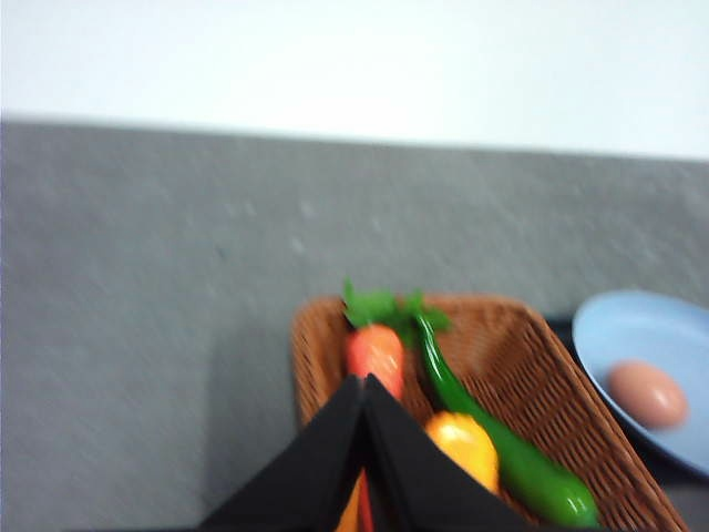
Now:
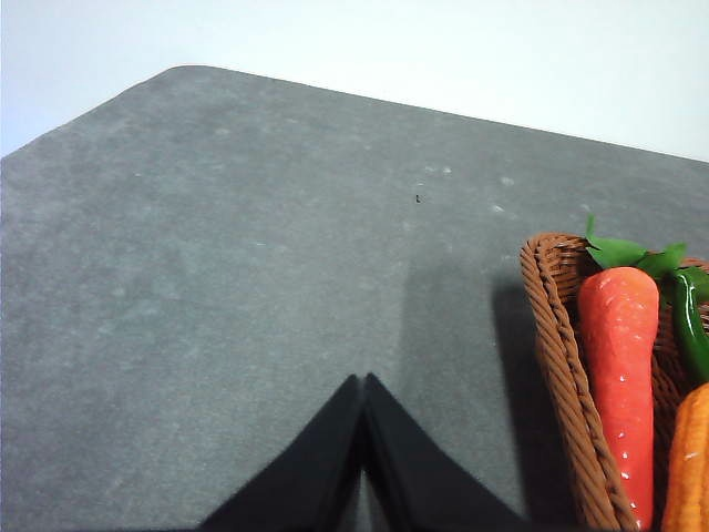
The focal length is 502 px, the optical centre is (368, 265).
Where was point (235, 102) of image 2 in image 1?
[12, 163]
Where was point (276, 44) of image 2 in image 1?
[49, 86]
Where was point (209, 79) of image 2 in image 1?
out of view
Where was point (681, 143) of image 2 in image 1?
[460, 136]
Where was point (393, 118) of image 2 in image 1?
[194, 150]
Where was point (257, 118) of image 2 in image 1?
[40, 180]
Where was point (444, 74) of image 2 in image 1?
[238, 99]
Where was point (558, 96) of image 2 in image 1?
[349, 109]
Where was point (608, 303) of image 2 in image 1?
[359, 362]
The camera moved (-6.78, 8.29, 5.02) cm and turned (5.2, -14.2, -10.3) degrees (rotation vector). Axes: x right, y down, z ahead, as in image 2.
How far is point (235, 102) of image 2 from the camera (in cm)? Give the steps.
Match in image 1: (12, 163)
Lens distortion: small
Corrected for the turn = (12, 163) rotated by (-5.2, 14.2, 10.3) degrees = (193, 176)
Shift in y = 176 − 102 = 74 px
Pixels from centre = 176 − 265 = -89 px
Depth = (focal length × move down − pixels from centre × move ahead) ÷ shift = (502 × 8.29 − (-89) × 5.02) ÷ 74 = (4161.58 − (-446.78)) ÷ 74 = 4608.36 ÷ 74 = 62.3 cm
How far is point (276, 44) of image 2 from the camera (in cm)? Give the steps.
Match in image 1: (49, 86)
Lens distortion: small
Corrected for the turn = (49, 86) rotated by (-5.2, 14.2, 10.3) degrees = (235, 115)
Shift in y = 115 − 44 = 71 px
Pixels from centre = 115 − 265 = -150 px
Depth = (focal length × move down − pixels from centre × move ahead) ÷ shift = (502 × 8.29 − (-150) × 5.02) ÷ 71 = (4161.58 − (-753)) ÷ 71 = 4914.58 ÷ 71 = 69.2 cm
